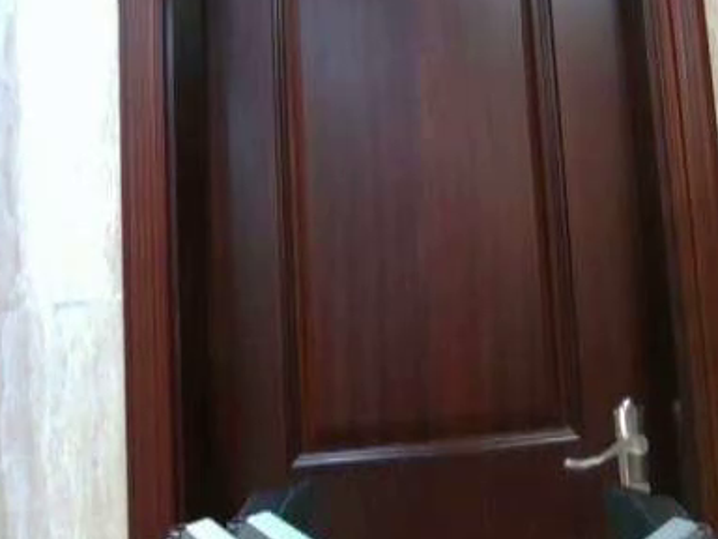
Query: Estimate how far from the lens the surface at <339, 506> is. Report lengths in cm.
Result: 93.8 cm, roughly.
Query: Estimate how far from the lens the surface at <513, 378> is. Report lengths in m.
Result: Depth: 0.905 m.
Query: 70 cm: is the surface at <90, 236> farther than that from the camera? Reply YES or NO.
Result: YES
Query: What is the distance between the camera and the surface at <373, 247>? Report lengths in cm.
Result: The depth is 97.2 cm.
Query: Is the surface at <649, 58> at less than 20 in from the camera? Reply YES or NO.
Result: NO
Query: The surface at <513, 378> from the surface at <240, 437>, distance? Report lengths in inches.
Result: Around 17.1 in.
